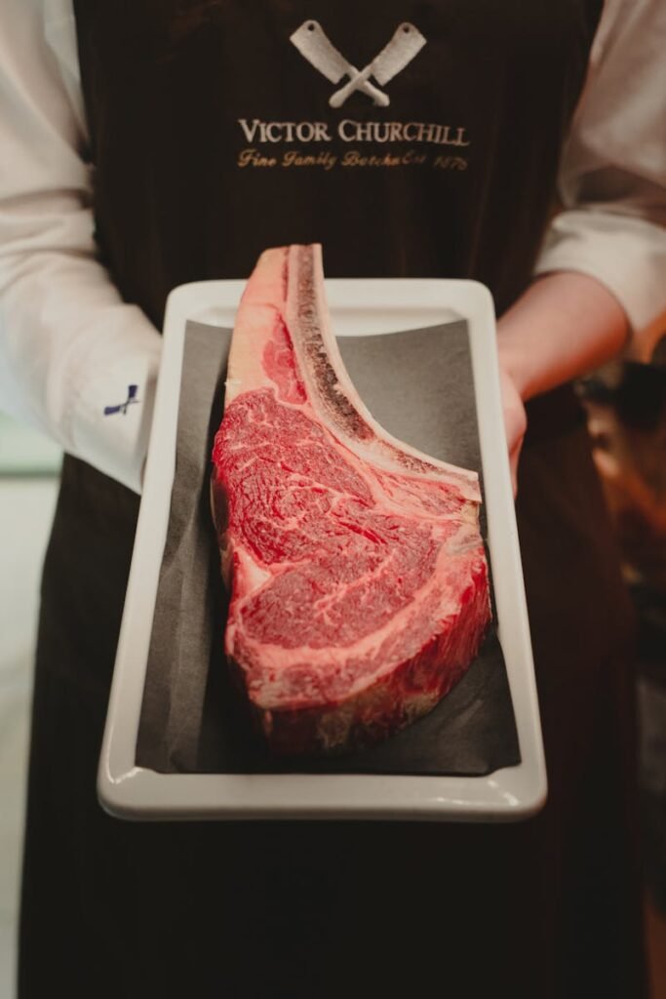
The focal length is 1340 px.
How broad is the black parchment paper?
7.6 inches
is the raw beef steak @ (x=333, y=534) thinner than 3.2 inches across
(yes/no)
No
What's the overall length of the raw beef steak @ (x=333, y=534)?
11.3 inches
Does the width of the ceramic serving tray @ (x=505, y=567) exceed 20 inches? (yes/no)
No
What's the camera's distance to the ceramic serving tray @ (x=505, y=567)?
30.3 inches
